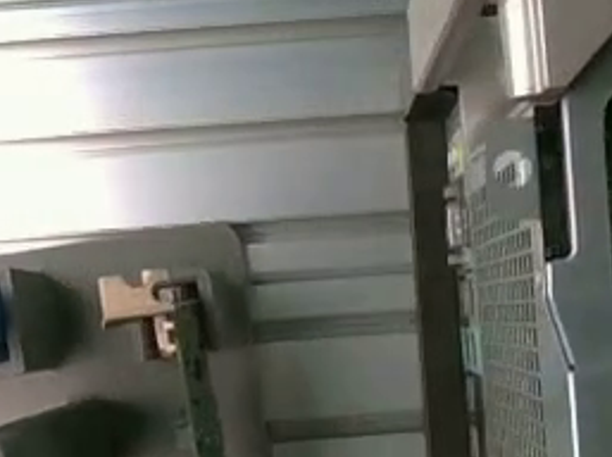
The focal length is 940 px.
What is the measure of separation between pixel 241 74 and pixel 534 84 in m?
0.18

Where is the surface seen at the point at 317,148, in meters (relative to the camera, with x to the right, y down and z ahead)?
(0.005, -0.031, 0.377)

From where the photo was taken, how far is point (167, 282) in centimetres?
24.9

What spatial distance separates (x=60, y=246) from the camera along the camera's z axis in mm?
368

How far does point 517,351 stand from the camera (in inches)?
9.93

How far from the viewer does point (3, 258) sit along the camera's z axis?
369 millimetres

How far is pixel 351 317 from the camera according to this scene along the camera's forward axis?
0.37 m

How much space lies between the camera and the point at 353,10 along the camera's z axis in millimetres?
382

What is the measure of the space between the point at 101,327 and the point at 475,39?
0.18 metres

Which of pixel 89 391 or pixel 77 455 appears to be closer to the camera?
pixel 77 455

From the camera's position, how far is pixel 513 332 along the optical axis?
258 millimetres

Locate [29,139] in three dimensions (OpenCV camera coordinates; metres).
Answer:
(-0.110, -0.035, 0.379)

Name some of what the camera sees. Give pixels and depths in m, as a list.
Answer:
- case wall (525,310): 0.239 m

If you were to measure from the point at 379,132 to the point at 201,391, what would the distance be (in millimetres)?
133

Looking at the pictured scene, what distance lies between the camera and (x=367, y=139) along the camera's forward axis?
377mm

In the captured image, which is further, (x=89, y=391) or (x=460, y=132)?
(x=89, y=391)

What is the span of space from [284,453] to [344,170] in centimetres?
11.5
